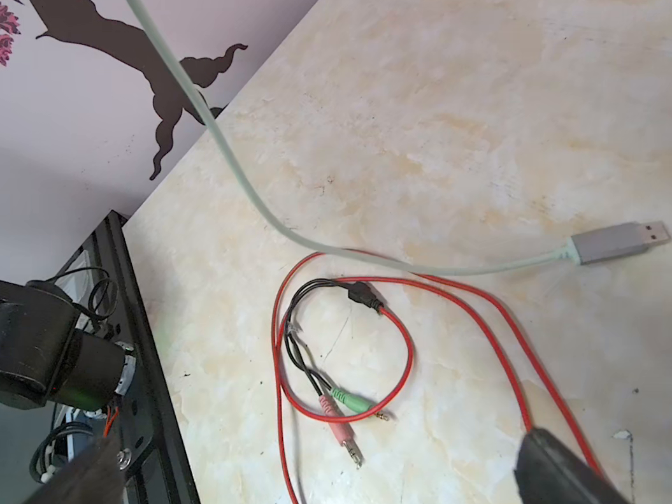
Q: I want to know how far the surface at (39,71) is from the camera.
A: 537 mm.
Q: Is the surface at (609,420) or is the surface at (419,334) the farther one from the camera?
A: The surface at (419,334).
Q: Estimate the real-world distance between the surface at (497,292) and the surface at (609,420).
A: 85 mm.
